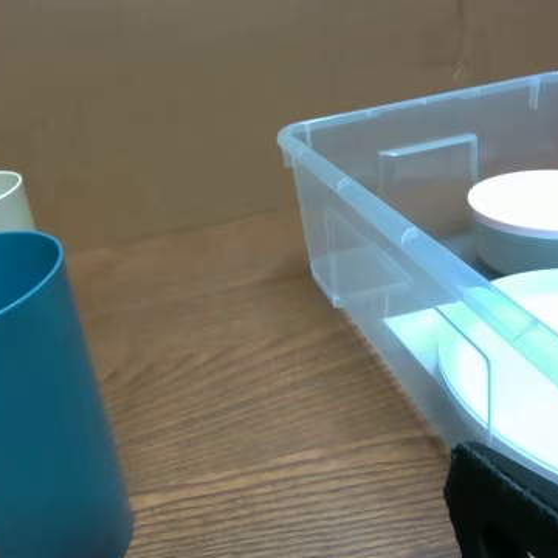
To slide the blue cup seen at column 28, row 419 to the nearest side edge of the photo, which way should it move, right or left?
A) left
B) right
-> A) left
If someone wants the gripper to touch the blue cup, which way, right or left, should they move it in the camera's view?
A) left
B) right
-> A) left
